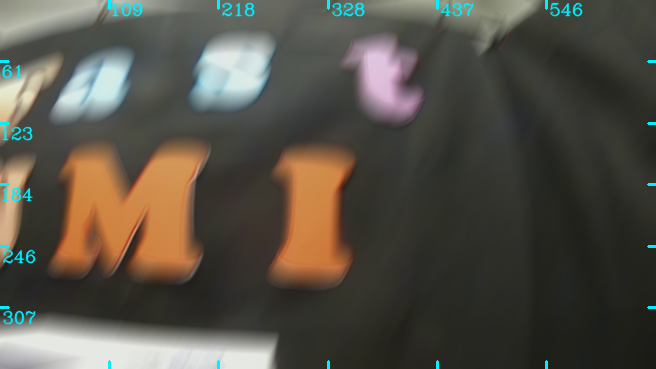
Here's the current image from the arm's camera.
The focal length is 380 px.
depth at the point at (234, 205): 76.3 centimetres
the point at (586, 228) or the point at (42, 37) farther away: The point at (42, 37)
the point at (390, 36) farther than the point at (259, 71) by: 13.7 centimetres
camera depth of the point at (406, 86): 96.1 centimetres
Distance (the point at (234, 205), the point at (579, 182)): 80.6 centimetres
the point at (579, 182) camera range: 73.5 centimetres
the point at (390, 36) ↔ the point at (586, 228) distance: 79.0 centimetres
